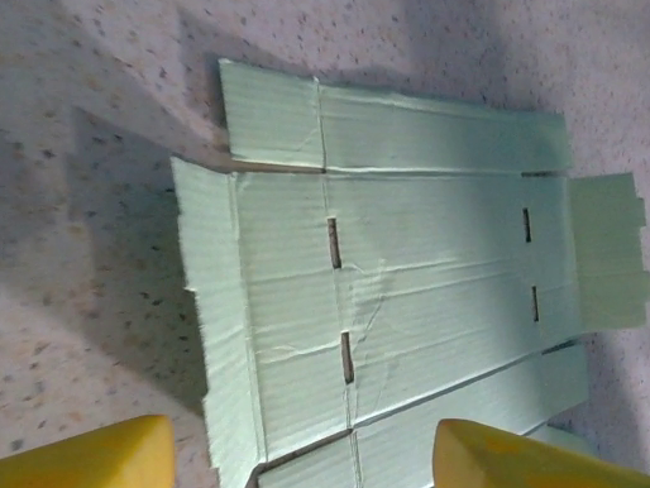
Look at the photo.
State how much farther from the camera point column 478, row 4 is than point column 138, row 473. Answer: roughly 208 mm
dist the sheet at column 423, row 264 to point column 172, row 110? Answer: roughly 129 mm
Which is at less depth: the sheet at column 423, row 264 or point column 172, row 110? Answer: point column 172, row 110
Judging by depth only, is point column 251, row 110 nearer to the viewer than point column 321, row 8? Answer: yes
